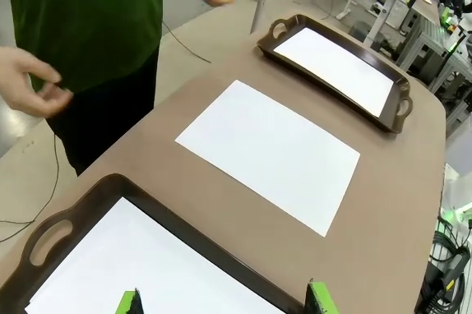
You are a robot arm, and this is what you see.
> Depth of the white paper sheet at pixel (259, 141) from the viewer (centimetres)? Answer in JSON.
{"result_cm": 51.8}
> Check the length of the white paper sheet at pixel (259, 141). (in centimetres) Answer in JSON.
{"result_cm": 29.6}
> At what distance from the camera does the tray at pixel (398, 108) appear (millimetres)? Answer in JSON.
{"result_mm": 623}
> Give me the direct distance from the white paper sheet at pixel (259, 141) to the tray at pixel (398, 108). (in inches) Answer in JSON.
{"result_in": 16.8}
